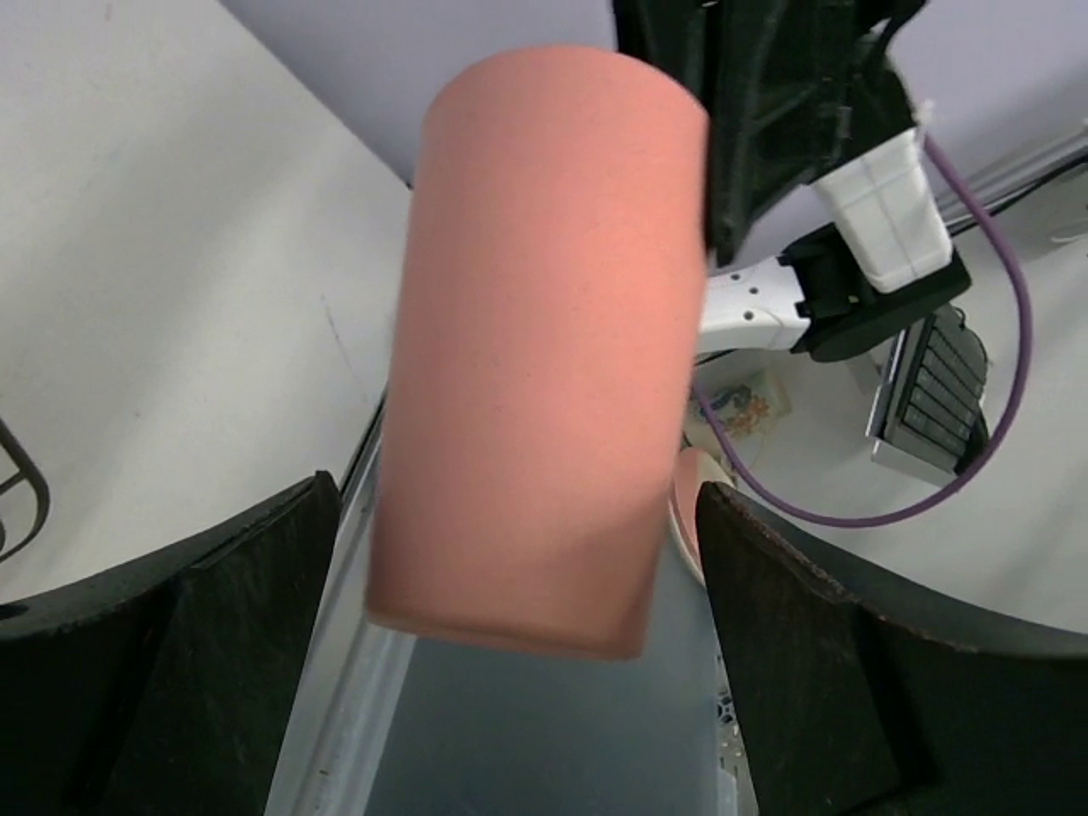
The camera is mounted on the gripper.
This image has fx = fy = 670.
- the salmon-pink tumbler major axis length: 0.127m
- distance camera to the salmon-pink tumbler: 0.133m
- gripper opening for the salmon-pink tumbler: 0.066m
